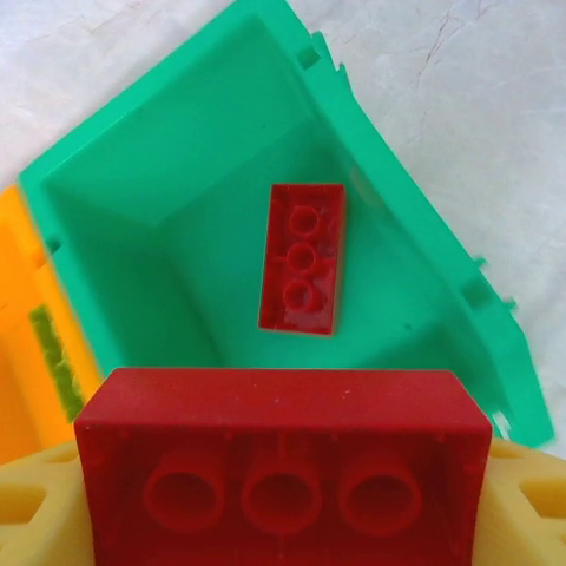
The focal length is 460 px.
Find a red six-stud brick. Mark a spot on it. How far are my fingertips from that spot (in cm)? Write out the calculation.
Where the fingertips would meet: pixel (281, 459), depth ~ 9.3 cm
Red six-stud brick: pixel (283, 467), depth ~ 6.5 cm
Forward = object depth - fingertip depth = 6.5 - 9.3 = -2.8 cm
Right of the fingertips ~ 0.0 cm
Down from the fingertips ~ -0.9 cm
Straight-line distance = sqrt(forward**2 + right**2 + down**2) = sqrt((-2.8)**2 + 0.0**2 + (-0.9)**2) = 2.9 cm
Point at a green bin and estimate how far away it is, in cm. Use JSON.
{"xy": [138, 189], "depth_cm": 20.6}
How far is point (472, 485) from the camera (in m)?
0.066
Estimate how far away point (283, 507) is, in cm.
6.8
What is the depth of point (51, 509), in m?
0.063
